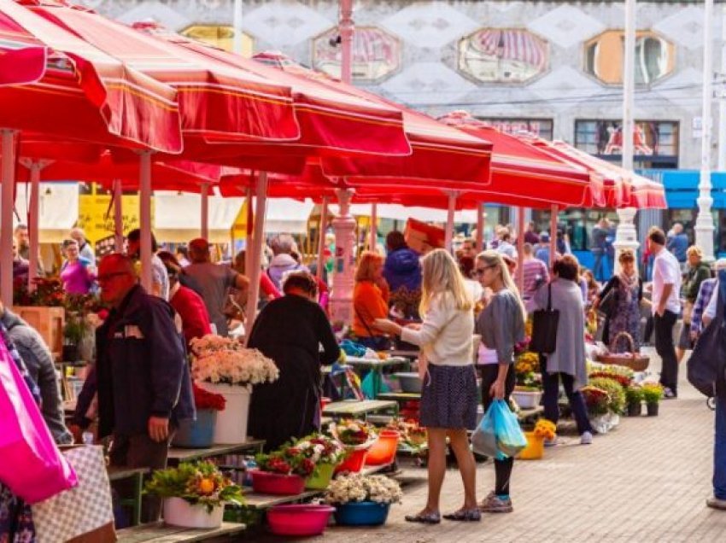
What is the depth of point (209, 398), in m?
12.547
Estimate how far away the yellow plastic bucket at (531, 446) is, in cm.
1784.4
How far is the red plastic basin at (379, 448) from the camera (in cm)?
1500.8
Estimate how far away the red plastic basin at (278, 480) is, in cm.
1275.0
